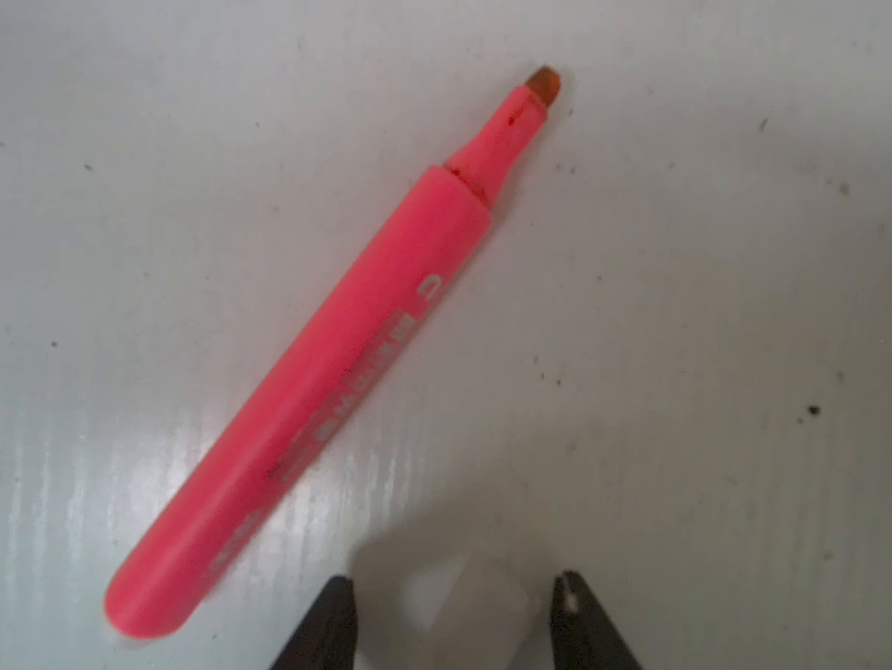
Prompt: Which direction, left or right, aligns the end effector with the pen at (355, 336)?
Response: Left

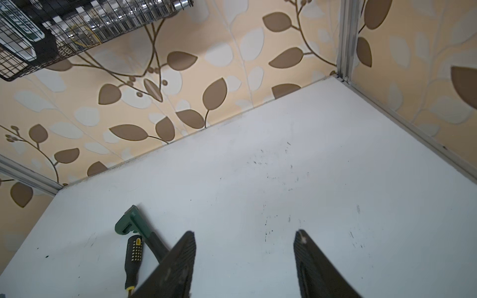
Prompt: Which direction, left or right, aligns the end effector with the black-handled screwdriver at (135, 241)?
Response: Left

